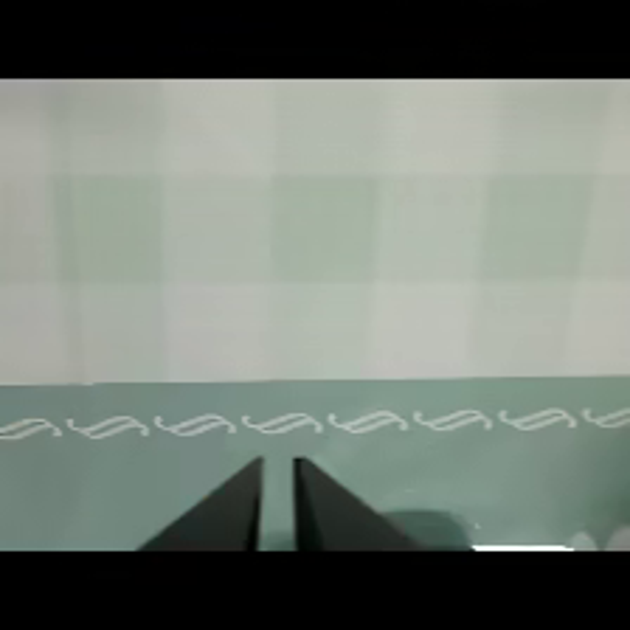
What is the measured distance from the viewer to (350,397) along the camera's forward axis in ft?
0.924

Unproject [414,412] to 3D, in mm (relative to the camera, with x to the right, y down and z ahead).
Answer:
(63, 27, 285)

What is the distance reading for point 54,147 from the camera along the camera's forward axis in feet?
0.790

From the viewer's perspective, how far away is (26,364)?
0.269 metres

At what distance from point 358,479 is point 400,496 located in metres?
0.022

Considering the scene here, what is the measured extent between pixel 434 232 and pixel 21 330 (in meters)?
0.173

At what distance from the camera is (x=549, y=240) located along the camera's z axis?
26.4 centimetres

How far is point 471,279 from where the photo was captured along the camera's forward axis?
268 mm

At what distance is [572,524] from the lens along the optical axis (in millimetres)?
308

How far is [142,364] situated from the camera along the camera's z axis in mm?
273

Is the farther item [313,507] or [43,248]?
[43,248]

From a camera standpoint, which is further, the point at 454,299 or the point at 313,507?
the point at 454,299

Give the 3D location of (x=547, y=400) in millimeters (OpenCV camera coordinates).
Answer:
(122, 23, 287)

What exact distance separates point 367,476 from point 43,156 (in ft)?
0.627

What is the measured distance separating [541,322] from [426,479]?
86 mm

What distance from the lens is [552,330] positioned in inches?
10.90

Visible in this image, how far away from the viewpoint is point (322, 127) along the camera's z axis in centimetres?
24.5

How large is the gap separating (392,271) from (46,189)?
0.140m

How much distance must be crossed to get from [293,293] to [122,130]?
0.298 feet

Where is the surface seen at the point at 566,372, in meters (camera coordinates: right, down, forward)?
(0.129, 0.010, 0.284)

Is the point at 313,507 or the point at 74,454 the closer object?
the point at 313,507
